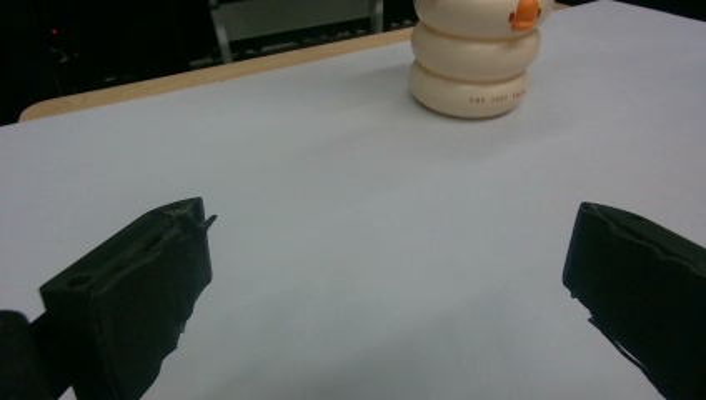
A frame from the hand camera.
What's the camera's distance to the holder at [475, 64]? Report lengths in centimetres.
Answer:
26.8 cm
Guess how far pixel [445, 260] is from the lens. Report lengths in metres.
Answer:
0.197 m
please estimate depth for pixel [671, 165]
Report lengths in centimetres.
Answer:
25.4 cm
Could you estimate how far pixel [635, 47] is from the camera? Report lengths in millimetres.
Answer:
416 mm
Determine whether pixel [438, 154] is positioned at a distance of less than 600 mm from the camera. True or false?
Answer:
True
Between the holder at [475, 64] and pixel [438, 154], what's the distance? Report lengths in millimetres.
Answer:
72 mm
